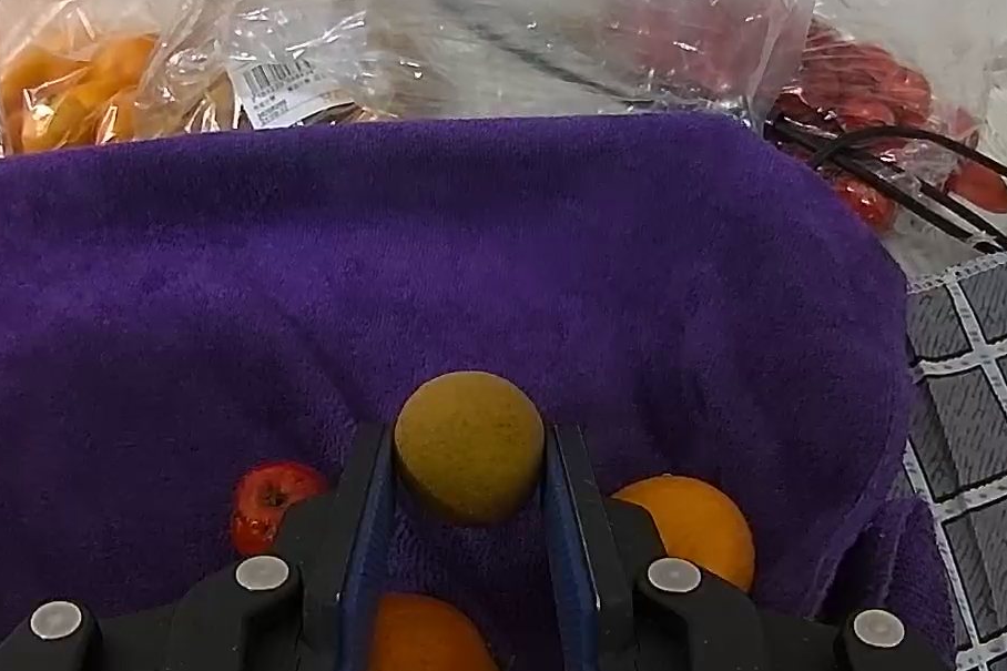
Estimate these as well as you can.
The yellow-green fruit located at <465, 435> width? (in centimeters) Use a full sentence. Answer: The span of the yellow-green fruit located at <465, 435> from edge to edge is 2.6cm.
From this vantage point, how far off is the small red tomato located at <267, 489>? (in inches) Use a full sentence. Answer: The estimated depth of the small red tomato located at <267, 489> from the camera is 5.0in.
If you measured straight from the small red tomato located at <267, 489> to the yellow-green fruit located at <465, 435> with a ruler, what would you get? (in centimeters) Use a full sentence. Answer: The 3D distance between the small red tomato located at <267, 489> and the yellow-green fruit located at <465, 435> comes to 4.7cm.
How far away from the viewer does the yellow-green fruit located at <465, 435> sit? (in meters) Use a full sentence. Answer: From where the picture was taken, the yellow-green fruit located at <465, 435> is about 0.109m away.
